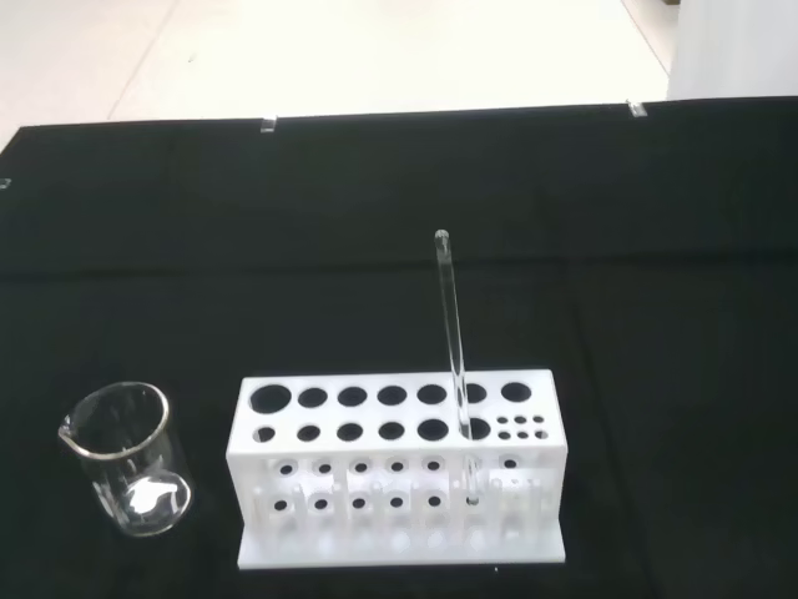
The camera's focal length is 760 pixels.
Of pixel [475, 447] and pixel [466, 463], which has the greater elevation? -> Pixel [475, 447]
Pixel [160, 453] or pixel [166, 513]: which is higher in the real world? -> Pixel [160, 453]
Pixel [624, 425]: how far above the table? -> Roughly 0.0 inches
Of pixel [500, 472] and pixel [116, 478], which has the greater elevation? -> Pixel [116, 478]
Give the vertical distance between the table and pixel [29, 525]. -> Roughly 0.0 inches
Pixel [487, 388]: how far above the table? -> Roughly 3.5 inches
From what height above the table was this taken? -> Roughly 19.4 inches
